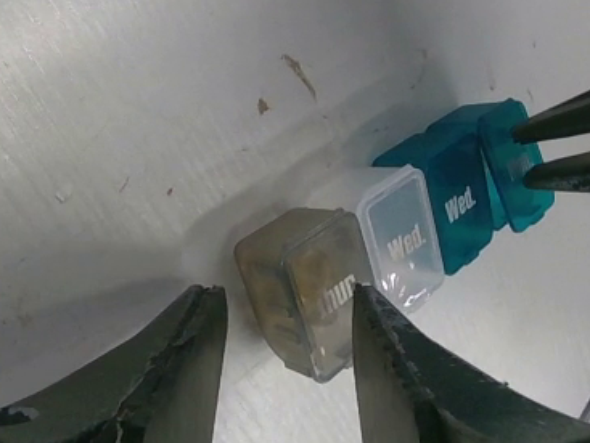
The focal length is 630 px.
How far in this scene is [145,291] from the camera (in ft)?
0.487

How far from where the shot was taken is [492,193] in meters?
0.203

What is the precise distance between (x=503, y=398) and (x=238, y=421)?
0.104 metres

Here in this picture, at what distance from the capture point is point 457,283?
0.773 ft

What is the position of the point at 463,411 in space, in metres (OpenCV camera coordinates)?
(0.020, 0.023, 0.075)

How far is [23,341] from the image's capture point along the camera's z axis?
0.427 ft

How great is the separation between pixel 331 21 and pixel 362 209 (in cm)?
5.8

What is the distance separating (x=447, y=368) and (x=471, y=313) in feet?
0.521

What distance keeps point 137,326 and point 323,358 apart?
46 mm

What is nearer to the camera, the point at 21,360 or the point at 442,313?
the point at 21,360

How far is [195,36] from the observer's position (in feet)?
0.496

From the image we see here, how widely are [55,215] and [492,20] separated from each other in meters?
0.179

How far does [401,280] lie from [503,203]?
0.052 m

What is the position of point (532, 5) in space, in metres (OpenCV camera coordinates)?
(0.096, -0.087, 0.255)

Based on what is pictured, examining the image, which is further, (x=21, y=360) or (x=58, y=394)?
(x=21, y=360)

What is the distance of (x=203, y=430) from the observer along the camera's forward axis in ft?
0.384

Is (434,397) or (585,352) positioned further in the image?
(585,352)

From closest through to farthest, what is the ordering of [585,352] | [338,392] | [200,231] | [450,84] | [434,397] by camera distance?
[434,397], [200,231], [338,392], [450,84], [585,352]

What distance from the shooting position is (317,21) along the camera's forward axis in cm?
17.7

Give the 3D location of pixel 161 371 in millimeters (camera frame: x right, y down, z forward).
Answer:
(-19, 22, 90)

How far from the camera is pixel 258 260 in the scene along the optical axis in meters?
0.156

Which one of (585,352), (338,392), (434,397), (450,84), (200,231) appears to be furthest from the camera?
(585,352)

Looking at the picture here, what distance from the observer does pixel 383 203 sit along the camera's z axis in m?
0.168
